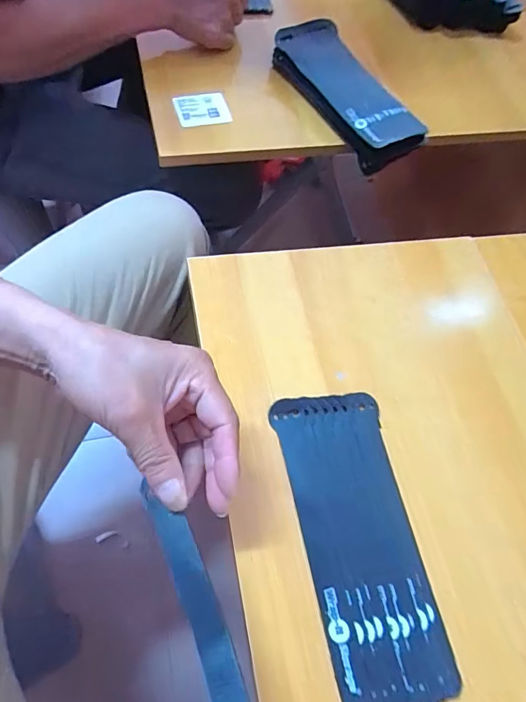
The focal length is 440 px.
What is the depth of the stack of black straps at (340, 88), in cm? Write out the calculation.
Opposite edges: (288, 26), (400, 158)
Actual size ≈ 20.4 cm
Size in the image = √((400 − 288)² + (158 − 26)²) = 173 px
Distance = focal length × actual size / size in the image = 440 × 20.4 / 173 = 51.9 cm
